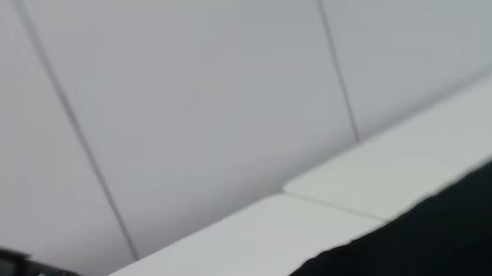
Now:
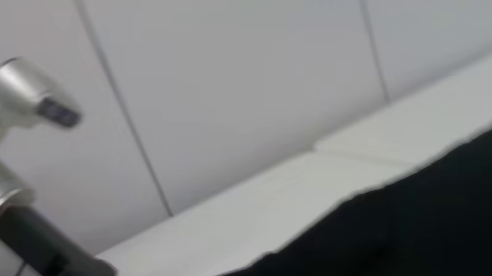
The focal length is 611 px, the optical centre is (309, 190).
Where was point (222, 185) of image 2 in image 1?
[187, 228]
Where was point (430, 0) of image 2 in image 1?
[400, 41]
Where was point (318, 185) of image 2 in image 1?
[285, 235]
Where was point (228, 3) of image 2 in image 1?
[195, 45]
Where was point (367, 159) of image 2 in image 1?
[335, 207]
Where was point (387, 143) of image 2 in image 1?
[355, 189]
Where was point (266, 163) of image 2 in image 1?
[234, 204]
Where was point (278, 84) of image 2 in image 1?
[247, 125]
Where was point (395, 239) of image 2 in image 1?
out of view
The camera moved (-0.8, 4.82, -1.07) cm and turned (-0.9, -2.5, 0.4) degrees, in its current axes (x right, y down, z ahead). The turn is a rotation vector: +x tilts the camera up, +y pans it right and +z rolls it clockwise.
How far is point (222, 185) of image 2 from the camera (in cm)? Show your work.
Same point in image 1: (187, 228)
Lens distortion: small
Corrected for the turn = (187, 228) rotated by (0.9, 2.5, -0.4) degrees = (215, 219)
Shift in y = 219 - 185 = 34 px
Pixels from centre = 219 - 190 = 29 px
Depth = (focal length · move down - pixels from centre · move ahead) / shift = (611 · 4.82 - 29 · (-1.07)) / 34 = (2945.02 - (-31.03)) / 34 = 2976.05 / 34 = 87.5 cm
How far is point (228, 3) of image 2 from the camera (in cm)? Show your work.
Same point in image 1: (195, 45)
Lens distortion: small
Corrected for the turn = (195, 45) rotated by (0.9, 2.5, -0.4) degrees = (221, 37)
Shift in y = 37 - 3 = 34 px
Pixels from centre = 37 - 190 = -153 px
Depth = (focal length · move down - pixels from centre · move ahead) / shift = (611 · 4.82 - (-153) · (-1.07)) / 34 = (2945.02 - 163.71) / 34 = 2781.31 / 34 = 81.8 cm
